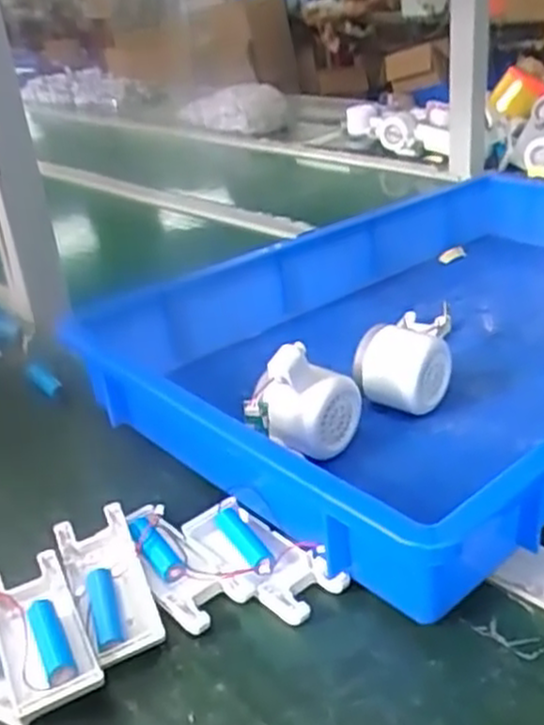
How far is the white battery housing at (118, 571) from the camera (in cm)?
40.8
